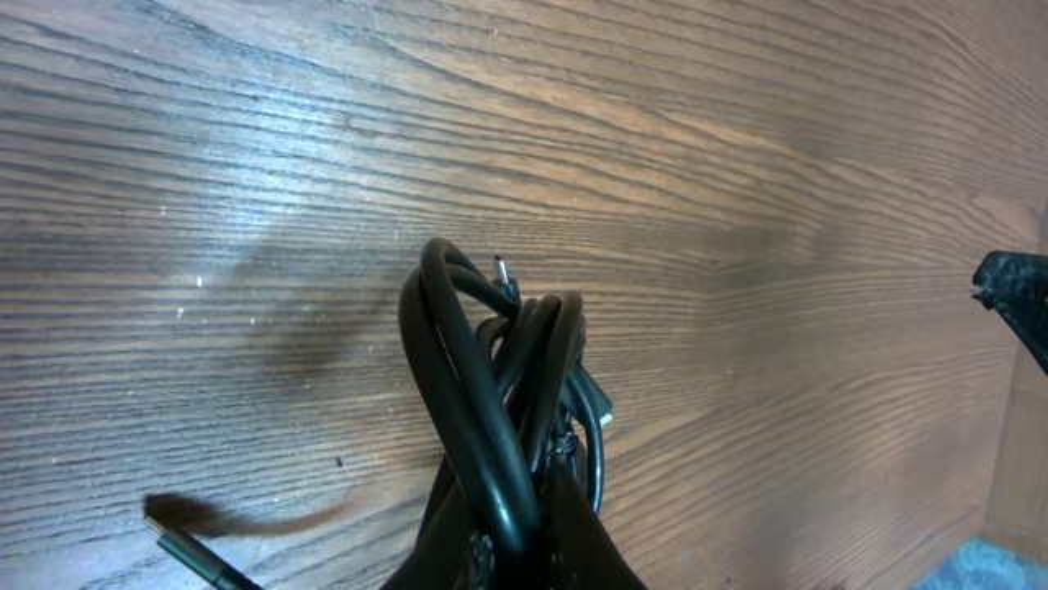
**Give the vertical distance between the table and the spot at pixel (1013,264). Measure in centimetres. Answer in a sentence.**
Measured up from the table, the spot at pixel (1013,264) is at 12.6 centimetres.

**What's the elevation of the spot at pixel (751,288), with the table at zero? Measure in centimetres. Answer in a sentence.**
Measured up from the table, the spot at pixel (751,288) is at 0.0 centimetres.

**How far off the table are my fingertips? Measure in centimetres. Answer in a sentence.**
To bring its tips level with the table, the hand must descend 11.6 centimetres.

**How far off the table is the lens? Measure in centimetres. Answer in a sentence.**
The lens's height over the table is 19.0 centimetres.

